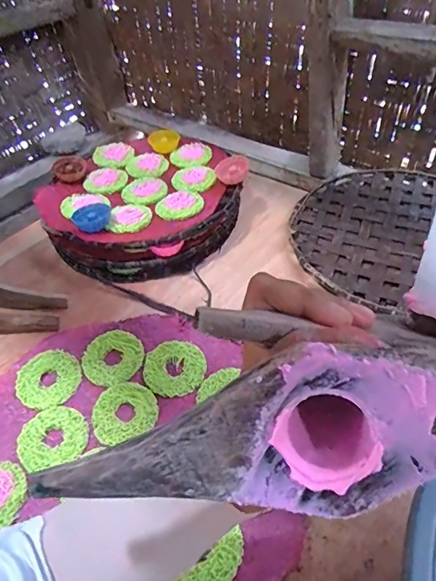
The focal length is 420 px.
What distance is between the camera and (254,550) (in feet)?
1.358

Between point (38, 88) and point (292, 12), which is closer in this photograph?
point (292, 12)

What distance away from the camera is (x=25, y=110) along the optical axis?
1.200 meters

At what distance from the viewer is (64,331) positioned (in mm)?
610

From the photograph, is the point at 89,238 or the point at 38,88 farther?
the point at 38,88

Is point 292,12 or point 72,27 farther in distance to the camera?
point 72,27

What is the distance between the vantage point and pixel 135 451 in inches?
7.33

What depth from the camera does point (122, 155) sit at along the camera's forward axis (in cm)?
86.1

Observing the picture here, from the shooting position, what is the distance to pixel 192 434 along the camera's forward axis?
17.7 centimetres

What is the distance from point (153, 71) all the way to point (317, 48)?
0.584 metres

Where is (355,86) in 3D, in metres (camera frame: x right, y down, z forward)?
(0.282, -0.420, 0.860)

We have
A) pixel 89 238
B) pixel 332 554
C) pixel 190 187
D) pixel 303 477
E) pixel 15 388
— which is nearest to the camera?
pixel 303 477

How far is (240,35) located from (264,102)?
15.2 cm

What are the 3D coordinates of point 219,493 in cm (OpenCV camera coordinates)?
(0.1, 8.7, 18.0)

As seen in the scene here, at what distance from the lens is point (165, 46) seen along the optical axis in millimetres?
1106

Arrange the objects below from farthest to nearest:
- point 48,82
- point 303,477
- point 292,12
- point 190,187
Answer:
point 48,82, point 292,12, point 190,187, point 303,477

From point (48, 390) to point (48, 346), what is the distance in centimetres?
7.6

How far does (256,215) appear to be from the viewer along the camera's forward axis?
794 mm

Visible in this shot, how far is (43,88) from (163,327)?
0.980 m

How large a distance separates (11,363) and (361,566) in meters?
0.495

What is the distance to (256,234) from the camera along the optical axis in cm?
75.6

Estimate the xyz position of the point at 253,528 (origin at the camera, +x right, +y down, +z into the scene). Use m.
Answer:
(0.036, 0.243, 0.432)

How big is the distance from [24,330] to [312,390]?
1.890 ft
